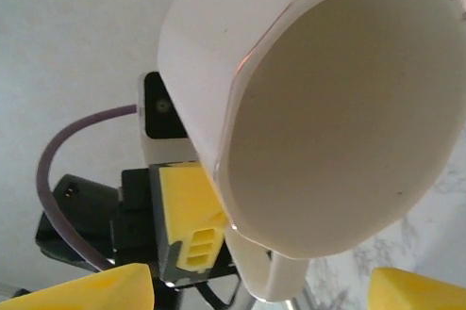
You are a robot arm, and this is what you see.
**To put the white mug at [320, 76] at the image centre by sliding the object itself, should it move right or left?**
left

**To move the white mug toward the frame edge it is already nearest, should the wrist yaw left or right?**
left

